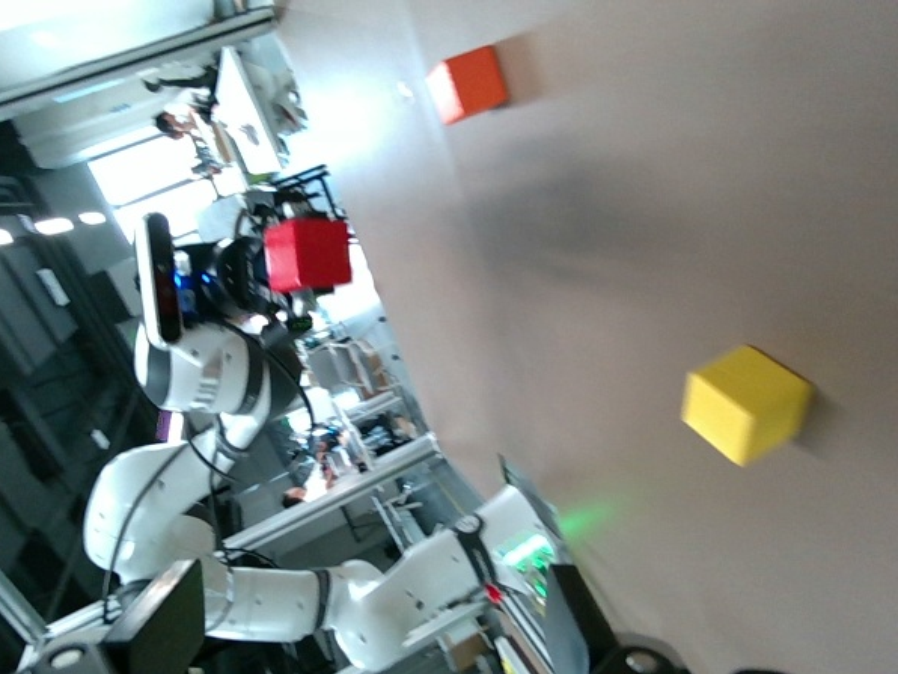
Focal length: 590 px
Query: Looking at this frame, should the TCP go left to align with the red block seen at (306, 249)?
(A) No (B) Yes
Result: (B) Yes
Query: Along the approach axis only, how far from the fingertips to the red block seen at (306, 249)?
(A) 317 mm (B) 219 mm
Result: (A) 317 mm
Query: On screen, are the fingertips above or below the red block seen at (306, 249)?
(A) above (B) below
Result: (B) below
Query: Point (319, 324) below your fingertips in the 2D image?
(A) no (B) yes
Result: (A) no
